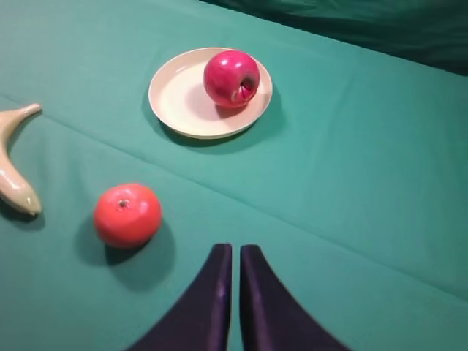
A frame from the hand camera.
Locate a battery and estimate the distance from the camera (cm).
This photo doesn't show any battery.
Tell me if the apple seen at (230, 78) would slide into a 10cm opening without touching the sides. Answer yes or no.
yes
